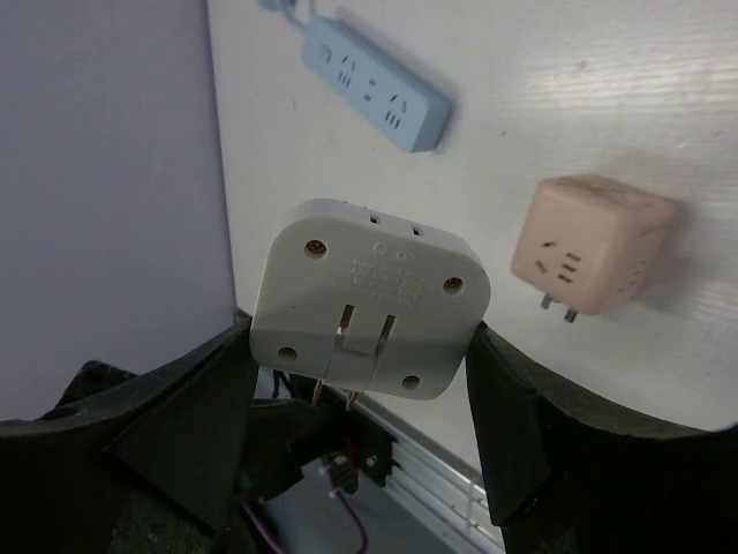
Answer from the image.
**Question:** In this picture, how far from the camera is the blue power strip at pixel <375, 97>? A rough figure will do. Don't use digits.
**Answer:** Thirty-six centimetres

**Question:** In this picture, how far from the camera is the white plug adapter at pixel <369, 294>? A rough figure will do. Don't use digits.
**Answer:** Thirteen centimetres

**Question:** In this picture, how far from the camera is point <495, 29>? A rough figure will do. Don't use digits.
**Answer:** Thirty centimetres

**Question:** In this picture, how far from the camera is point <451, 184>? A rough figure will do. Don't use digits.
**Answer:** Thirty-five centimetres

